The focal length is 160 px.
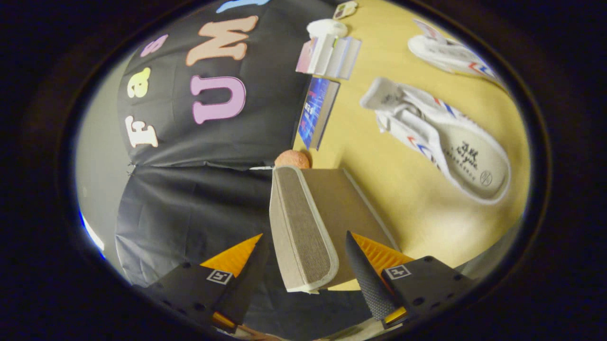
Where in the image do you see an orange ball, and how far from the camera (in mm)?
[292,158], 582 mm

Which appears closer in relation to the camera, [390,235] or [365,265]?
[365,265]

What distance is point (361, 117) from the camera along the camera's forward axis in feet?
1.010

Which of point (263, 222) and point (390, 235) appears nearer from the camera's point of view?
point (390, 235)

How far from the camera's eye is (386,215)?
0.242m

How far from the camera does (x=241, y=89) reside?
627mm

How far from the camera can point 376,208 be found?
26.9 centimetres

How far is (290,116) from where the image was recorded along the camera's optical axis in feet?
2.701

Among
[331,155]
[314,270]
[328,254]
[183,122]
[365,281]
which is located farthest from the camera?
[183,122]

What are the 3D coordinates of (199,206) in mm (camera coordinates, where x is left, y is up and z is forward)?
(584, -186, 691)

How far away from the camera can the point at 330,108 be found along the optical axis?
1.409ft

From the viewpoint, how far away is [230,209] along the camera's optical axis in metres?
0.738

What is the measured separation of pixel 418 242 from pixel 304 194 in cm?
20.9

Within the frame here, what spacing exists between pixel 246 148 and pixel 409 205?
36.04 inches

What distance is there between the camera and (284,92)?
27.83 inches

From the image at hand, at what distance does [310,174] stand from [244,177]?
0.709m

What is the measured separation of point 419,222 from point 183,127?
43.43 inches

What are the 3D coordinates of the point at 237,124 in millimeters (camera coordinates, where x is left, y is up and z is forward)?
(393, 337, 779)

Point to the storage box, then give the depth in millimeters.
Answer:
[313, 222], 217 millimeters
